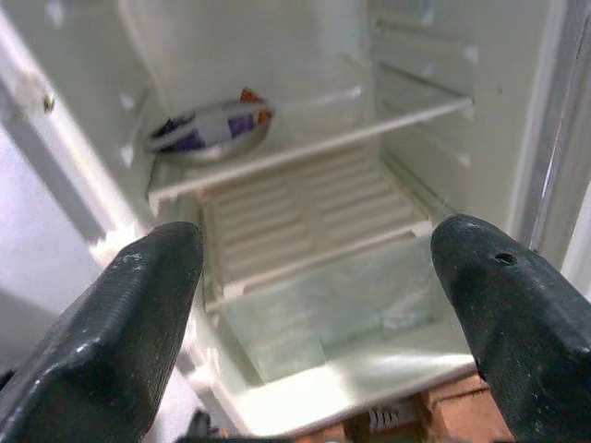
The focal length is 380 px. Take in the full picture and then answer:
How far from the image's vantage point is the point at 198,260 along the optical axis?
101mm

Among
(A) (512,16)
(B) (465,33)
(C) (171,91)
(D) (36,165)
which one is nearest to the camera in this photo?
(D) (36,165)

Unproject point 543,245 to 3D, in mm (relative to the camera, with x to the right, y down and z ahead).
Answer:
(273, 27, 413)

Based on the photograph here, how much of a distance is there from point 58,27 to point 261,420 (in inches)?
22.58

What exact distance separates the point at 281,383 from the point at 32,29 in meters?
0.576

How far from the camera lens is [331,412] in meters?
0.594

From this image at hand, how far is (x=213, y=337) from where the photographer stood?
49.9 centimetres

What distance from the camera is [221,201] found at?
26.27 inches

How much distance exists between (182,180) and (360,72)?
39.1 centimetres

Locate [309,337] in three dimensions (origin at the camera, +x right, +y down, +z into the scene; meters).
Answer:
(0.021, 0.188, 0.610)

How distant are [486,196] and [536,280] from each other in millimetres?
451

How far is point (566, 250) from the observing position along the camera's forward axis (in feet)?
1.230

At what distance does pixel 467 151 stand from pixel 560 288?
1.492 feet

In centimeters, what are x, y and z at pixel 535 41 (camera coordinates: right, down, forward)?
(21.5, -16.2, 33.6)

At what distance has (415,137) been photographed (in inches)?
23.39

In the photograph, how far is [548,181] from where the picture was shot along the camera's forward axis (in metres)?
0.376

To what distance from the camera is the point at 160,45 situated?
0.550m

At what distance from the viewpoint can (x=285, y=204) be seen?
2.036 ft

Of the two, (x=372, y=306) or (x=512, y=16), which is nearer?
(x=512, y=16)

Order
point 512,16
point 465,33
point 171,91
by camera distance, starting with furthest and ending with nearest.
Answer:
1. point 171,91
2. point 465,33
3. point 512,16

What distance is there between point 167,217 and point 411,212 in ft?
1.107

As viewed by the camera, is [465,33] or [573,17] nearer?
[573,17]

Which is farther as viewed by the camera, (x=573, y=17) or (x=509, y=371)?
(x=573, y=17)
